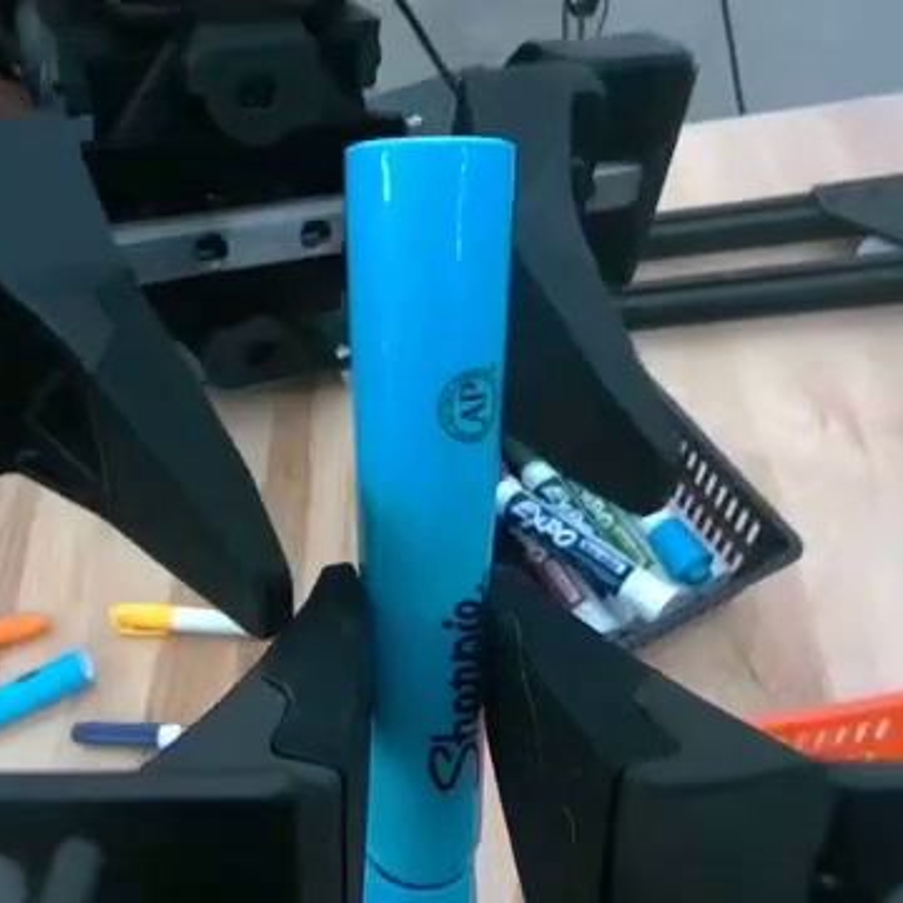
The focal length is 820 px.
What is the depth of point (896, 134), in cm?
49.0
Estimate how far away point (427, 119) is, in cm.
15.2
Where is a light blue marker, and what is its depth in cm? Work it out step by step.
Position in the image: (432, 477)
Edge pixels: (359, 519), (495, 519)
Span in pixels = 495 - 359 = 136 px
Actual span ~ 1.6 cm
Distance = focal length * actual span / span in pixels = 820 * 1.6 / 136 = 9.6 cm
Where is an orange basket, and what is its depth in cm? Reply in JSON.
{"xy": [886, 731], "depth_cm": 28.0}
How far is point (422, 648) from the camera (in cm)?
9.7
